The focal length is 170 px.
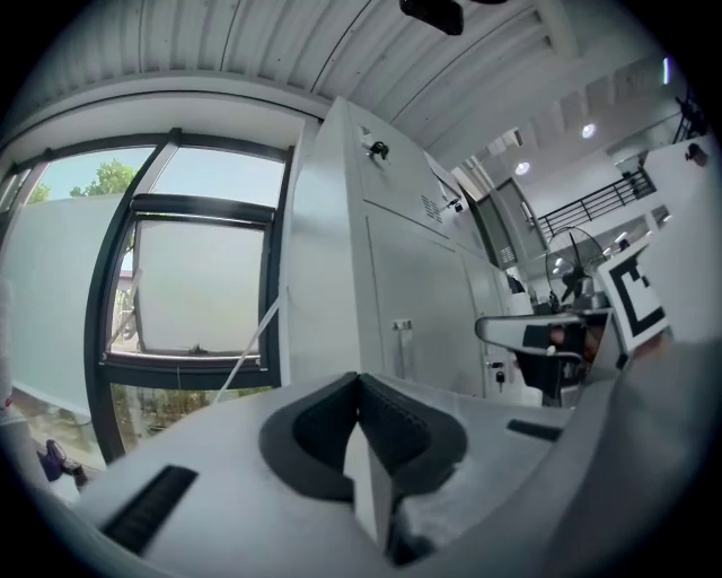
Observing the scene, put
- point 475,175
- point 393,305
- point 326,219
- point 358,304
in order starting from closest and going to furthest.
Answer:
point 358,304 → point 393,305 → point 326,219 → point 475,175

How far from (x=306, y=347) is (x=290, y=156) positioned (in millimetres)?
1370

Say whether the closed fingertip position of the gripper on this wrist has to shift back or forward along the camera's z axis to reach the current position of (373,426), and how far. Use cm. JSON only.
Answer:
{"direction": "back", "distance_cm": 2.8}

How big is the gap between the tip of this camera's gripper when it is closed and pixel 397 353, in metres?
0.095

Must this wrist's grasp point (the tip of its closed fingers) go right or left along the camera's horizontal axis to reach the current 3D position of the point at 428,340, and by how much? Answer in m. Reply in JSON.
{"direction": "right", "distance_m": 0.091}

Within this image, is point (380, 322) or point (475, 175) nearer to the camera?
point (380, 322)

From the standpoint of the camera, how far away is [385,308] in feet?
0.669

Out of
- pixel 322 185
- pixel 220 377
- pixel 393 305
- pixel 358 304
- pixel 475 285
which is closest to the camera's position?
pixel 358 304

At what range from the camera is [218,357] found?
626mm

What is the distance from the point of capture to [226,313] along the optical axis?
2.376 ft

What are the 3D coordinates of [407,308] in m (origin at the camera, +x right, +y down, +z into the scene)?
(0.065, 0.027, 0.225)

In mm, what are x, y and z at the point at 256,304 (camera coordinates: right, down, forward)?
(-540, 79, 812)

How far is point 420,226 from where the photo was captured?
311 millimetres

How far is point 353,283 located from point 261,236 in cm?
94.9

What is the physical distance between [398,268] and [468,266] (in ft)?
0.935

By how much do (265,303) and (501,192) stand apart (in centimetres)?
130.2

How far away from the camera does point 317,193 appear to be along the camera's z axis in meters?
0.352

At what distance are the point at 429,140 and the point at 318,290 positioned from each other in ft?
6.453

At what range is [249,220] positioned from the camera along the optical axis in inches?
32.20

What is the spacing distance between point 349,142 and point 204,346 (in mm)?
994

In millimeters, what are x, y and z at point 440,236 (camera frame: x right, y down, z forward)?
(181, -118, 352)

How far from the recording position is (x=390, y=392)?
0.262ft

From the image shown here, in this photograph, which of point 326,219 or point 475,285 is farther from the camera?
point 475,285

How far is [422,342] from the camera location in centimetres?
22.3

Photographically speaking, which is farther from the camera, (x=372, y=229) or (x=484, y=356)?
(x=484, y=356)

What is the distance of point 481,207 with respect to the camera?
2.523ft

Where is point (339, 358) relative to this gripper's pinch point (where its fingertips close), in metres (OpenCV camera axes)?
(-0.035, 0.036, 0.099)
